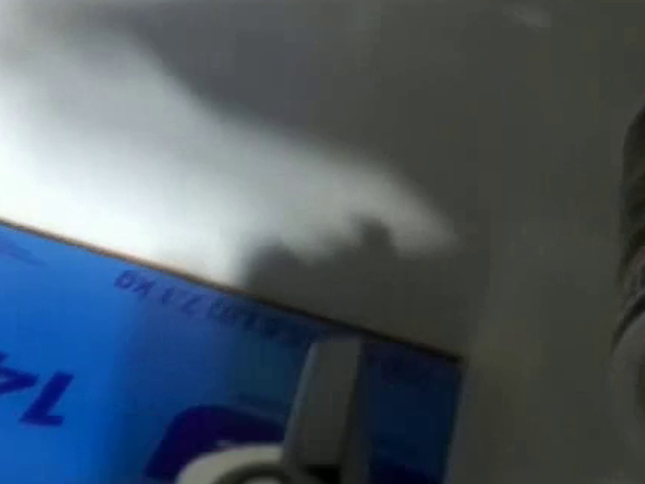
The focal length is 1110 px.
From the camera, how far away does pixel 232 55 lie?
28.1 cm

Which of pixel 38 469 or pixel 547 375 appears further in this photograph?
pixel 547 375

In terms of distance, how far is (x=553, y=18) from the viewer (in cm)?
26.0

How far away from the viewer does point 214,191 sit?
0.982 feet

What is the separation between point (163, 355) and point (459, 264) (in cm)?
7.9

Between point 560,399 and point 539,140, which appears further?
point 560,399

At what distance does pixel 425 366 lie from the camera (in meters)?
0.30

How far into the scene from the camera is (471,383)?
31.2 cm

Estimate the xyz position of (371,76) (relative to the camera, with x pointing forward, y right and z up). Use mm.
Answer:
(276, 12, 41)

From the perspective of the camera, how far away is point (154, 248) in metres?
0.31

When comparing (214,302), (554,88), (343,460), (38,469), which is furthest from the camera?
(214,302)

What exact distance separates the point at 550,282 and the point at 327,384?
0.535ft

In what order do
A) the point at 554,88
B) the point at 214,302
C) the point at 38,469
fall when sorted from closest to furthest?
the point at 38,469 → the point at 554,88 → the point at 214,302

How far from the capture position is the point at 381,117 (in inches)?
11.04

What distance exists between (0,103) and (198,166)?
5.2 centimetres

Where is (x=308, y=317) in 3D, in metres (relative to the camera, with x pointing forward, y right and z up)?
(0.308, -0.003, -0.021)

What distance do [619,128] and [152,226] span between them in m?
0.13

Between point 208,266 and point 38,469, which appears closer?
point 38,469

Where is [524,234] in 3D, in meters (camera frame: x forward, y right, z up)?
(0.287, 0.053, 0.002)

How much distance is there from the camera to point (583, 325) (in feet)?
0.97

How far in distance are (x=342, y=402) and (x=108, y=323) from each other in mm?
160

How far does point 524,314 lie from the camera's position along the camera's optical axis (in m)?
0.30

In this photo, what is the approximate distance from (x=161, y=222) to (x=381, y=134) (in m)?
0.07
